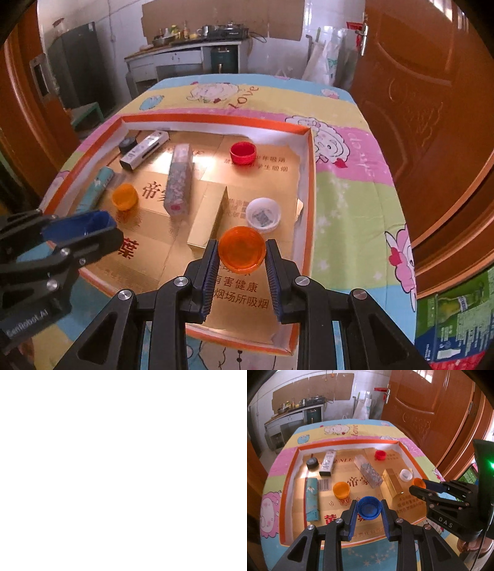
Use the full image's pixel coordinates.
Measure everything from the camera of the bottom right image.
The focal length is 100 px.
the red cap seen at (380, 455) width (real): 1.3 inches
